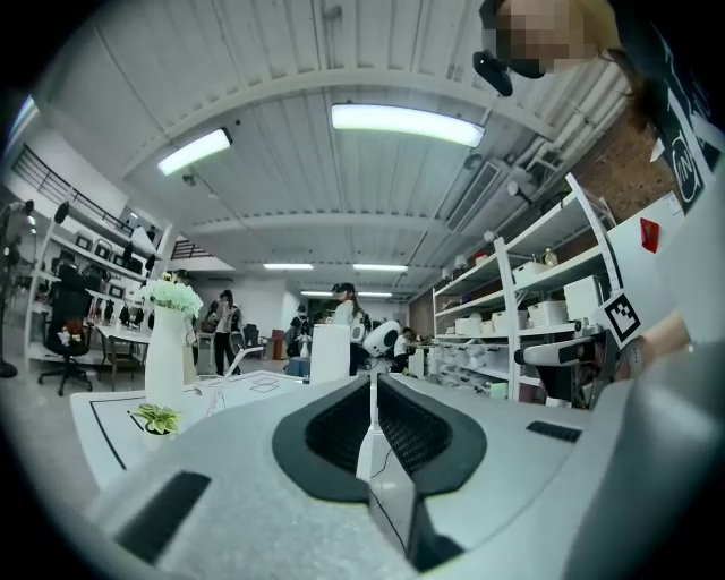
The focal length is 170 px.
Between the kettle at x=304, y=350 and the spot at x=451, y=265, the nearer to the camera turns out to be the kettle at x=304, y=350.
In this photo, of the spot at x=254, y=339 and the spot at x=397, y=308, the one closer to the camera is the spot at x=254, y=339.
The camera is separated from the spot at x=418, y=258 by 4.19 m.
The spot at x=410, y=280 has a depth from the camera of 5.26 m.
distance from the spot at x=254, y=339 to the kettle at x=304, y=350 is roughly 3.39 m
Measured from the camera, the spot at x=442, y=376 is 2.50 m away.
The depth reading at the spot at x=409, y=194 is 2.20 m.
